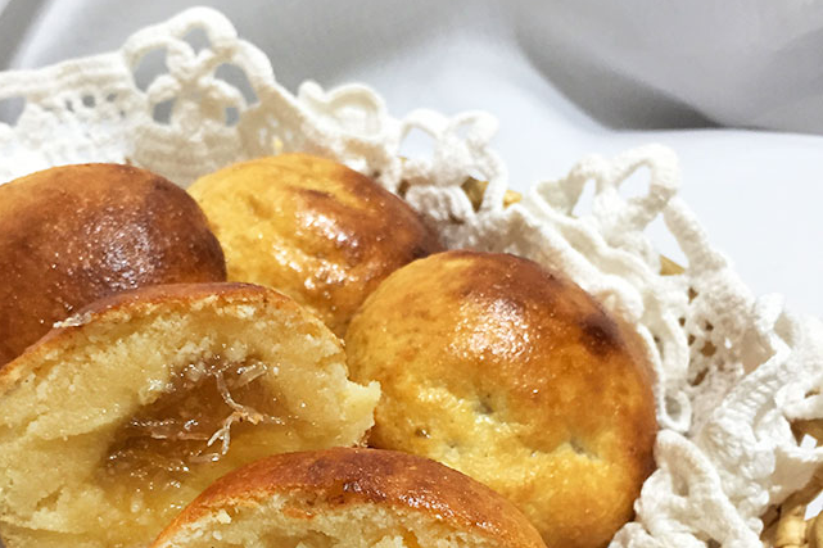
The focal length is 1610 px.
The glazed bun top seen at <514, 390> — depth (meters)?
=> Looks like 0.308 meters.
